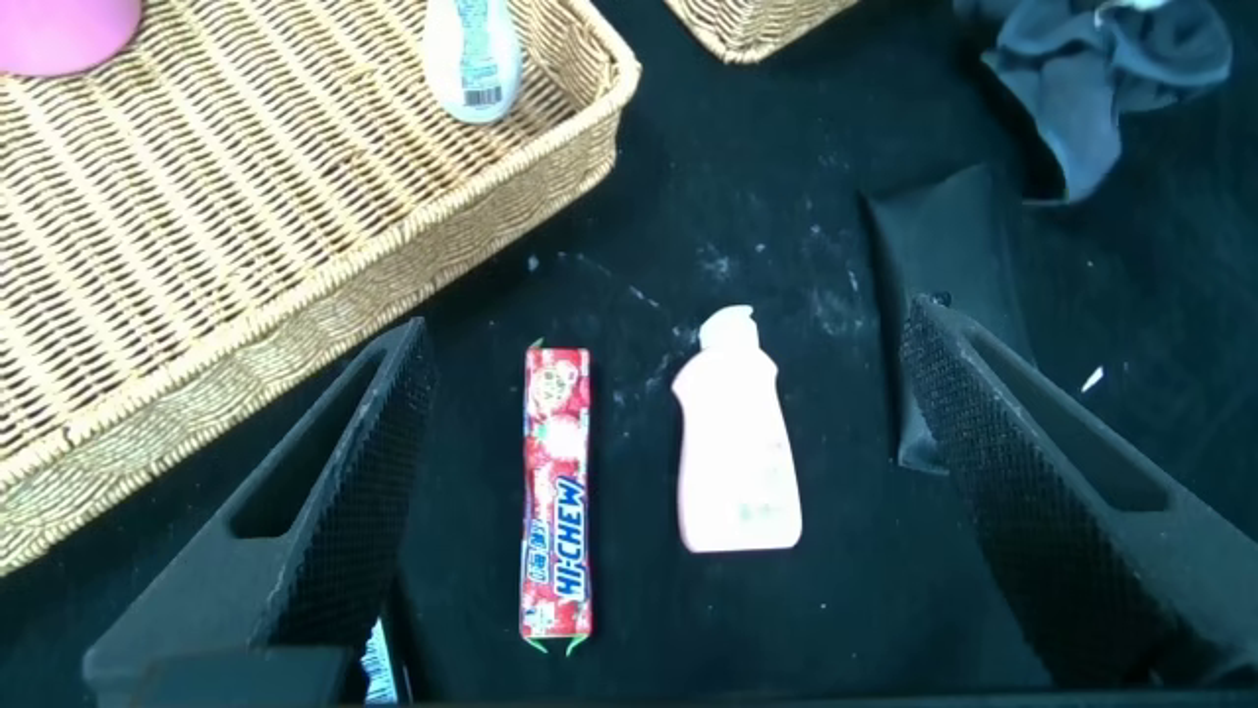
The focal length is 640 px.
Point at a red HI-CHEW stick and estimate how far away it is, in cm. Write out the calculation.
Position in the image: (557, 608)
Edges: (556, 349), (556, 638)
Apparent size = 638 − 349 = 289 px
Real size ≈ 12.5 cm
Depth = focal length × real size ÷ apparent size = 640 × 12.5 ÷ 289 = 27.7 cm
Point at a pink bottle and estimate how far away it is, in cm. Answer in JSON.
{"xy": [740, 514], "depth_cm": 27.4}
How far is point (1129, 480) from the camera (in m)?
0.080
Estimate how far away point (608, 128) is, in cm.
30.1
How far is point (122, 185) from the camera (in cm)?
30.3
